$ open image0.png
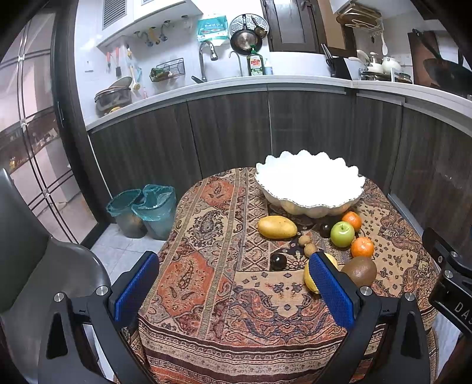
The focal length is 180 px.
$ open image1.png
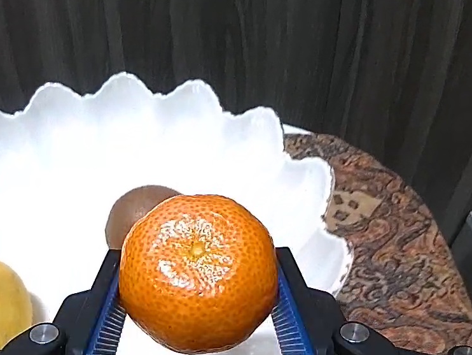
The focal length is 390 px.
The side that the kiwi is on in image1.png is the left.
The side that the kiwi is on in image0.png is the right.
